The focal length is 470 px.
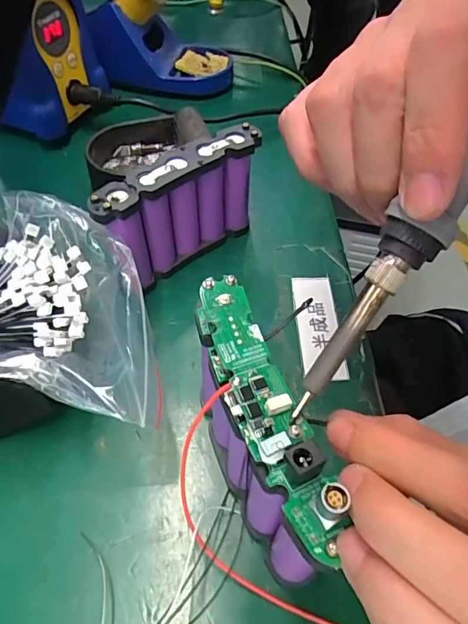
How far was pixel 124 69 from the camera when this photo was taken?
44.7 centimetres

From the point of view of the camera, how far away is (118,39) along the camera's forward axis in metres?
0.432

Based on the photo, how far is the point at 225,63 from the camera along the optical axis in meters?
0.477

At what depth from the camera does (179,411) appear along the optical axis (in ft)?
0.853

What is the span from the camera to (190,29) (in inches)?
24.33

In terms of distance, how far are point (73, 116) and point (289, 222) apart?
0.734 ft

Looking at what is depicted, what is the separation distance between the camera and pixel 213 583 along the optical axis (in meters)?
0.209

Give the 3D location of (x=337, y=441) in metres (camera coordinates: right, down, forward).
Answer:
(0.036, 0.044, 0.160)

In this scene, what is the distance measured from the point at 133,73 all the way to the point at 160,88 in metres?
0.029

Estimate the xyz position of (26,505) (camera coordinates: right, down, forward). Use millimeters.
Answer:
(-102, 95, 229)

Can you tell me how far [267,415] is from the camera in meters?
0.165

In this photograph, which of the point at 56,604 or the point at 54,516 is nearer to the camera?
the point at 56,604

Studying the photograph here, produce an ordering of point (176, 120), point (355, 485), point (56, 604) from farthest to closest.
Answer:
point (176, 120) > point (56, 604) > point (355, 485)

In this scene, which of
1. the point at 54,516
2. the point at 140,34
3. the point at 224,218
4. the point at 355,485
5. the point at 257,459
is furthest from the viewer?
the point at 140,34

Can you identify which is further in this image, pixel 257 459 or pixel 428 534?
pixel 257 459

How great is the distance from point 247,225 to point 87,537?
0.227 meters

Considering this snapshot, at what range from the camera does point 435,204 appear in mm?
132

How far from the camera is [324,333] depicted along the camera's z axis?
0.294 m

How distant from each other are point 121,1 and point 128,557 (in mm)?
461

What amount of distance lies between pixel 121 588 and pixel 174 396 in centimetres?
9.7

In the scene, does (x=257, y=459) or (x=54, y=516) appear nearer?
(x=257, y=459)

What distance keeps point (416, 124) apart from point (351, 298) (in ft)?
0.628

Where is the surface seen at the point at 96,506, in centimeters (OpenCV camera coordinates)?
(-6.8, 9.6, 23.0)
